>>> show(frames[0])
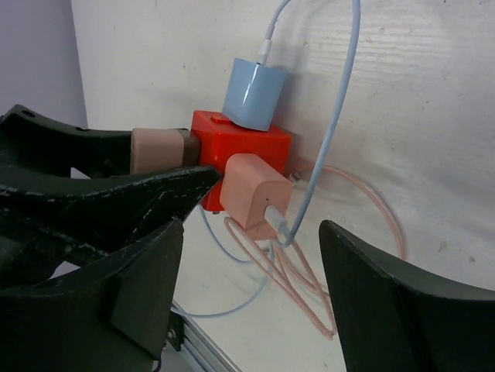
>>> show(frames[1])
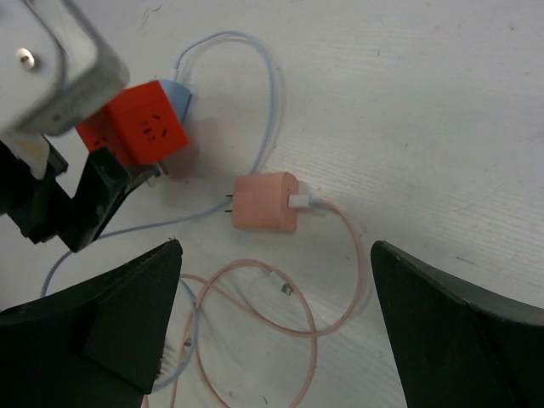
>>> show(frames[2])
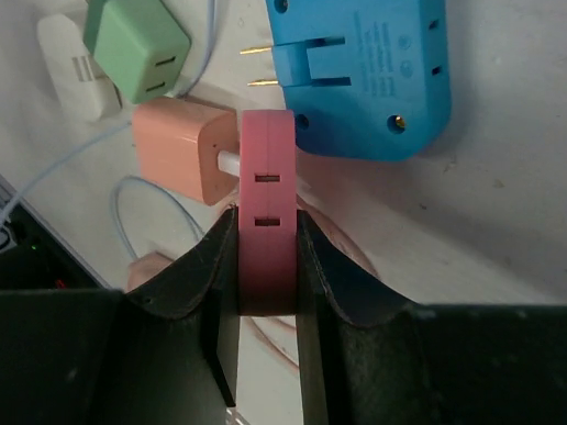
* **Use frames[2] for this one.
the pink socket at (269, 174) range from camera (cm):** 13
